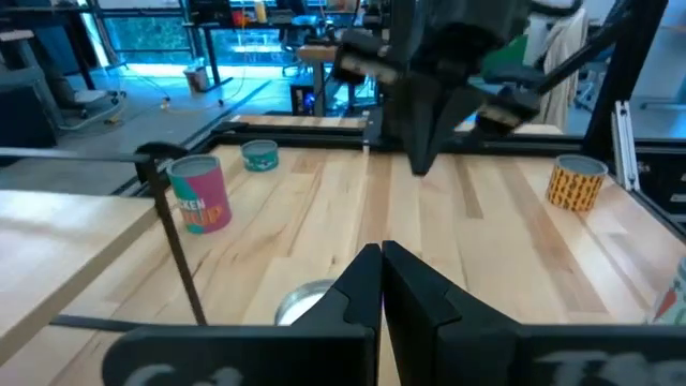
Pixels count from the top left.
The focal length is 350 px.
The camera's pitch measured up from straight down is 59°.
